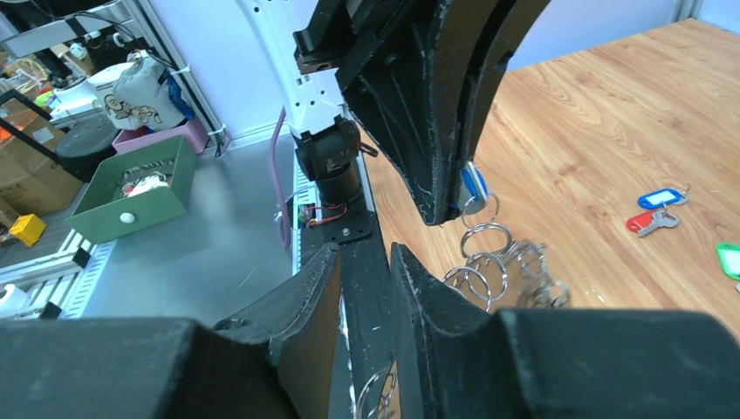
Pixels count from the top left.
Estimate the distance from the camera to the red-tagged key. Give it in mm. Leave out the unit. 445
Is the red-tagged key leftward or rightward of the gripper? right
